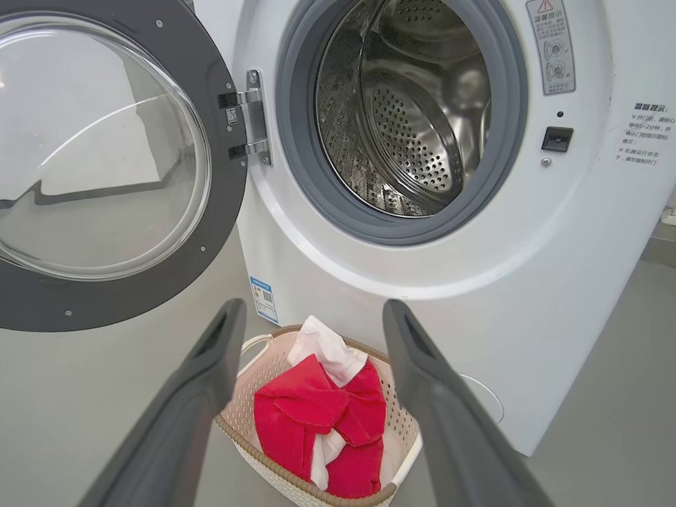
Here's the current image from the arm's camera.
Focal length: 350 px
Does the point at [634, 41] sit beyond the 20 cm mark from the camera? Yep
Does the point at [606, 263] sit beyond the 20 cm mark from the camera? Yep
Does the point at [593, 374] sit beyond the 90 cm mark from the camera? Nope
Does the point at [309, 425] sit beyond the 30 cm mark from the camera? Yep
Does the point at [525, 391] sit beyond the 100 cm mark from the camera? Nope
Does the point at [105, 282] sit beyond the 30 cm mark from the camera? Yep
